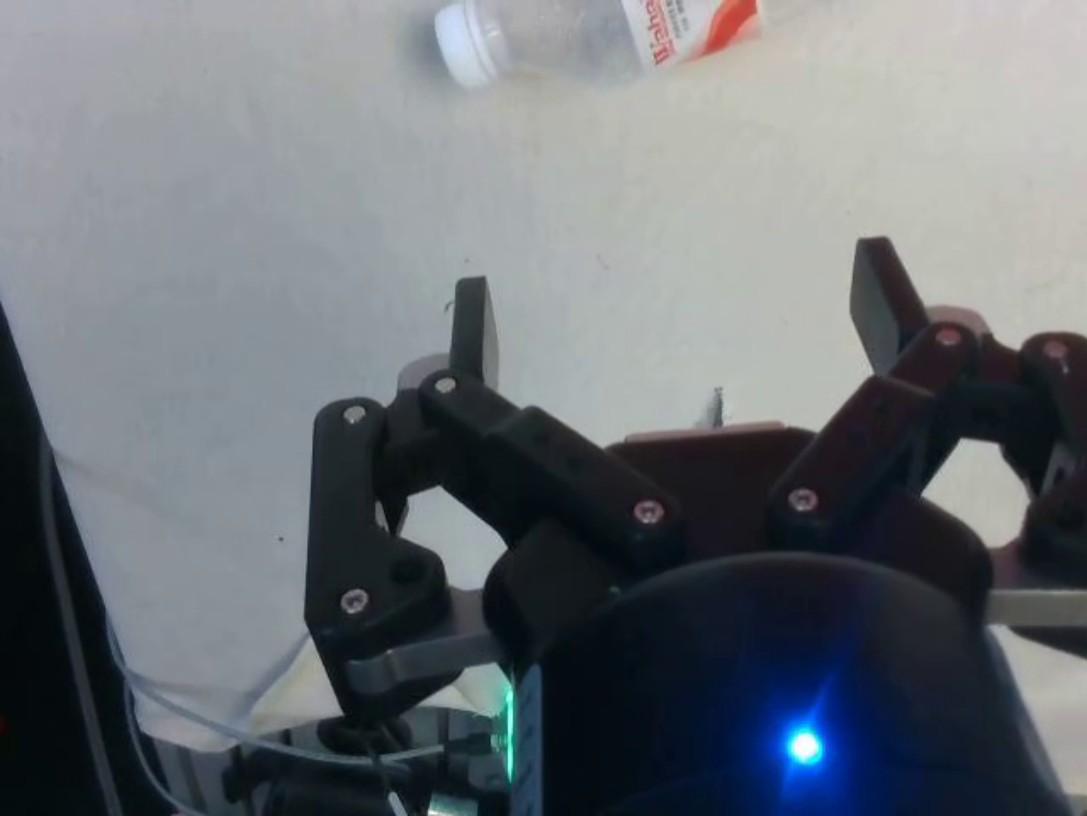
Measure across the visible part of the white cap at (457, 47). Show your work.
Physical span ≈ 1.8 cm
Edge pixels: (441, 53), (485, 39)
Span in pixels = √((485 − 441)² + (53 − 39)²) = 46 px
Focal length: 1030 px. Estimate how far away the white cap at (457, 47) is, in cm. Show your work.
Depth = focal length × physical span ÷ span in pixels = 1030 × 1.8 ÷ 46 = 40.3 cm
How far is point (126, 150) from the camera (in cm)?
47.8
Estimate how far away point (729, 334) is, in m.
0.549
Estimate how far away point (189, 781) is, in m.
0.831
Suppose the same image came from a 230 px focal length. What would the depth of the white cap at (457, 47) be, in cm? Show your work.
Depth = focal length × physical span ÷ span in pixels = 230 × 1.8 ÷ 46 = 9.0 cm
